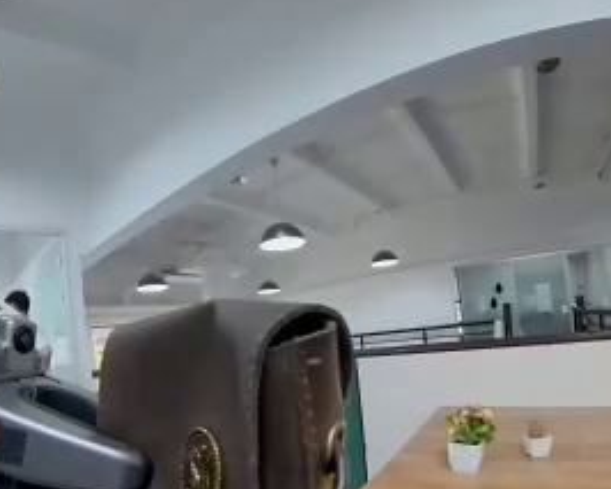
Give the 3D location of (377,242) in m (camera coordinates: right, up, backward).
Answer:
(1.394, 0.070, -6.751)

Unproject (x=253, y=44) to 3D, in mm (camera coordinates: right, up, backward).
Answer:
(-316, 1282, -2176)

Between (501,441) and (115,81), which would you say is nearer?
(501,441)

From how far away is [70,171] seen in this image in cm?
332.6

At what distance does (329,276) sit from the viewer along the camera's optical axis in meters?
6.96

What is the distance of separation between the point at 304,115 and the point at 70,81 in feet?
7.94

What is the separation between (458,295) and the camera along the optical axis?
633.0 centimetres

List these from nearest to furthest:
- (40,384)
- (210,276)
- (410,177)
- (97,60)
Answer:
(40,384), (97,60), (410,177), (210,276)

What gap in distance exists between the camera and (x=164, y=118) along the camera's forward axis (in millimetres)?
2632

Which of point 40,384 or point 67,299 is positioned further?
point 67,299

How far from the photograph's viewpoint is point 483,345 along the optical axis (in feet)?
3.76

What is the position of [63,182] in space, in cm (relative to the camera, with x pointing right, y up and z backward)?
(-245.1, 75.6, -323.8)

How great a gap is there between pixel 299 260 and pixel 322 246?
0.54 metres

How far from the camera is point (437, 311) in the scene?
20.561ft

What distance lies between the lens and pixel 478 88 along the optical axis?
3923mm

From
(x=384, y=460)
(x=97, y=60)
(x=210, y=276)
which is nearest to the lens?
(x=384, y=460)

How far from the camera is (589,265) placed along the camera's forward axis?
536.7 centimetres

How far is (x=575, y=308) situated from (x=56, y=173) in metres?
7.83

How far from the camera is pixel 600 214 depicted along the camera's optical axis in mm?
5179

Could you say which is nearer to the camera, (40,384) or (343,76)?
(40,384)

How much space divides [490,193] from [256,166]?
5458 mm

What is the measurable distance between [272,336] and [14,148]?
412.4cm

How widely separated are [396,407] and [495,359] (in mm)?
439
